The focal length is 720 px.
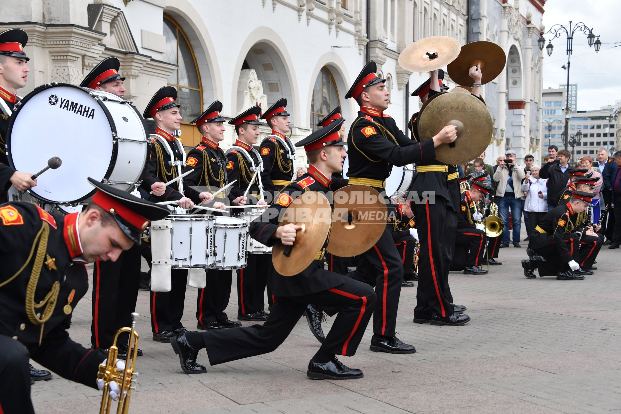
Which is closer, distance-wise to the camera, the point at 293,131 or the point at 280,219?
the point at 280,219

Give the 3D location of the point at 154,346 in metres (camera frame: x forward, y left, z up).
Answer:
(5.96, 1.29, -1.15)

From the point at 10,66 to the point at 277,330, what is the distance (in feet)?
8.46

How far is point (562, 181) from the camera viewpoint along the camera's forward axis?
50.6ft

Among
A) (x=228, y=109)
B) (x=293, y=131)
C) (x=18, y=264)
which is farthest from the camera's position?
(x=293, y=131)

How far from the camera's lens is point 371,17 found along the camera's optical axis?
26.0 metres

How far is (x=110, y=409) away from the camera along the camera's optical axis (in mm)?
3777

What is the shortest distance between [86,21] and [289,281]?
28.5ft

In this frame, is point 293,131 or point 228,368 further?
point 293,131

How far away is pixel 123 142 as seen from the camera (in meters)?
4.88

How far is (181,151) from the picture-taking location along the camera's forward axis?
21.1ft

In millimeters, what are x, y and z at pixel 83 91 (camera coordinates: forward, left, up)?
(4887, 1537, 783)

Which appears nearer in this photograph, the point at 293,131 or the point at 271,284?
the point at 271,284

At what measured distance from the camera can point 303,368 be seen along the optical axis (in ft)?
17.3

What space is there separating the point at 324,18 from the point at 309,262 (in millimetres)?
19263

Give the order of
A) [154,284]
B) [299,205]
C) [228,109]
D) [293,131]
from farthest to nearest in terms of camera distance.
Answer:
[293,131]
[228,109]
[154,284]
[299,205]

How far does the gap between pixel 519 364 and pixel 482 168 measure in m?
10.2

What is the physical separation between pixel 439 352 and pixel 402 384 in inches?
42.8

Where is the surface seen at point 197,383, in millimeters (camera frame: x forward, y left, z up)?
(4762, 744, -1164)

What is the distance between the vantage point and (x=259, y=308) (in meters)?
7.46

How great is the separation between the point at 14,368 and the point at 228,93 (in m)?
15.3

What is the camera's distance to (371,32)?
26047mm

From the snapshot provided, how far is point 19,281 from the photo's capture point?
2846 mm
